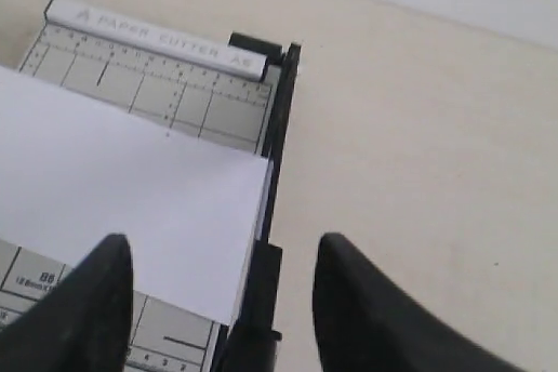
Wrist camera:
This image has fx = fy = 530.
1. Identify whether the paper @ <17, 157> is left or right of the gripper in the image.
Left.
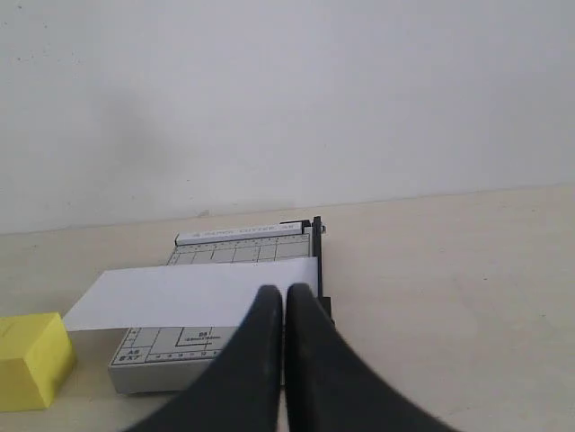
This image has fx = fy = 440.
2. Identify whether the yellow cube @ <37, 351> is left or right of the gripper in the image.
Left.
